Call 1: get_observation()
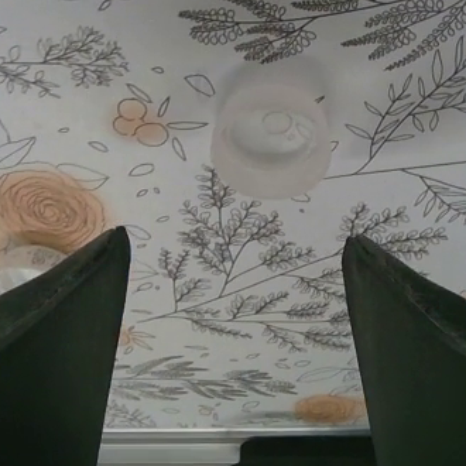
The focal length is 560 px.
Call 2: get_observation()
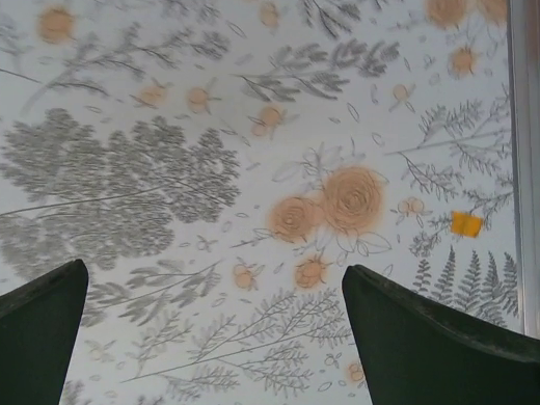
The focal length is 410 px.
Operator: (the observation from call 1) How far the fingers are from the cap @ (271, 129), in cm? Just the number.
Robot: 3.5
